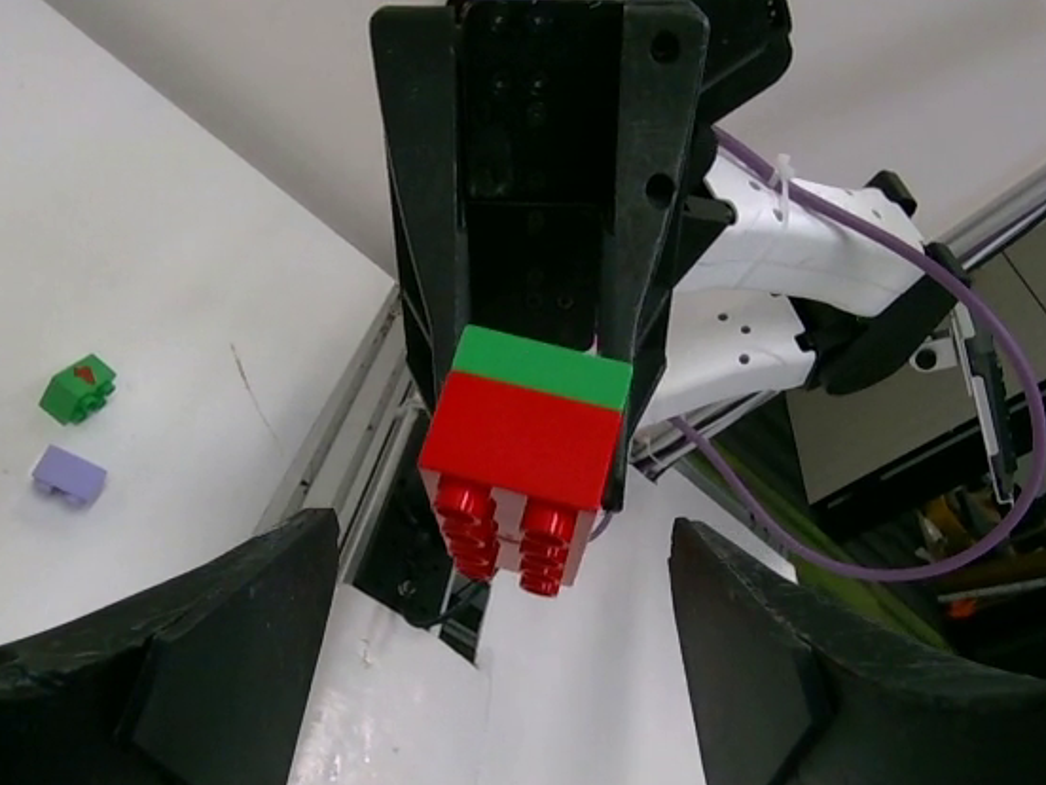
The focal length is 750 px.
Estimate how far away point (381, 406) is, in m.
0.652
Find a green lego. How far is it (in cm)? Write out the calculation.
Location: (80, 389)
Edge pixels: (55, 417), (102, 363)
Apparent size = sqrt((102 - 55)**2 + (417 - 363)**2) = 72 px
Real size ~ 4.2 cm
Distance = focal length * real size / apparent size = 750 * 4.2 / 72 = 43.8 cm
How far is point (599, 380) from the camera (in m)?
0.134
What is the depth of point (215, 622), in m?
0.093
